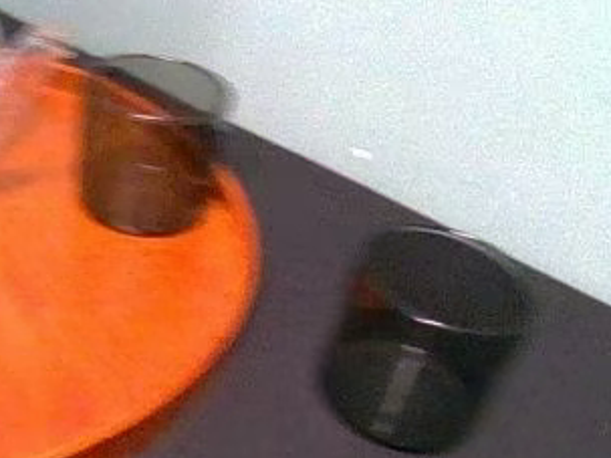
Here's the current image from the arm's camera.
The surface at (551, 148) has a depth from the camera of 41.4 centimetres.
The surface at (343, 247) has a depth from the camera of 40.1 centimetres.
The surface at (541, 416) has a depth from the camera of 32.4 centimetres.
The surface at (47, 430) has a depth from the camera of 24.8 centimetres.
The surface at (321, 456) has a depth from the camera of 27.5 centimetres.
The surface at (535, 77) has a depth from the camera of 40.7 centimetres.
